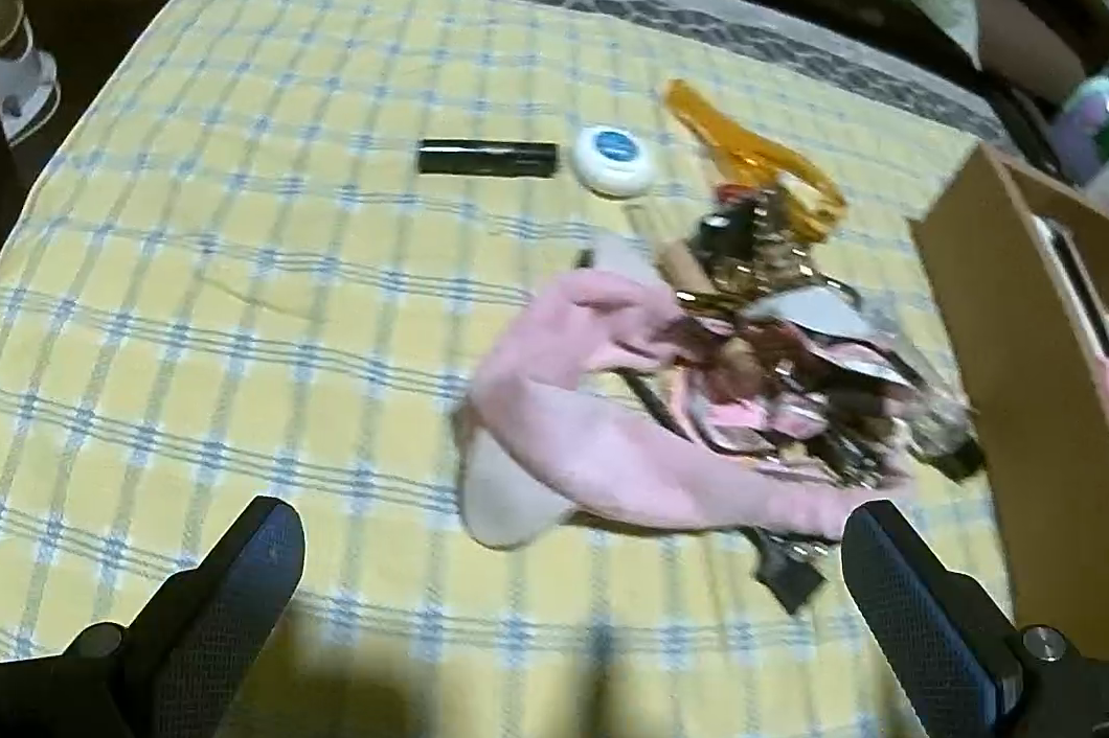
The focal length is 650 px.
Given that the round white tin at pixel (613, 155) won't move, must the yellow checked cloth at pixel (242, 314) go left or right to reach it?

Right.

The round white tin at pixel (613, 155) is the goal: which vertical direction on screen gets the brown cardboard box at pixel (1058, 376) there?

Up.

The black tube is the target. Which way does the yellow checked cloth at pixel (242, 314) have to move in the image to reach it, right or left?

Right.

Is the round white tin at pixel (613, 155) narrow enough for the robot's fingers, which open to 100 mm?

Yes.

The black tube is the target. Which way does the brown cardboard box at pixel (1058, 376) have to move in the image to reach it, right or left?

Left.

To head to the yellow checked cloth at pixel (242, 314), should the round white tin at pixel (613, 155) move down or up in the image?

Down.

Would getting the pink cloth at pixel (576, 418) to the round white tin at pixel (613, 155) involve moving it closer to the camera or farther from the camera?

Farther.

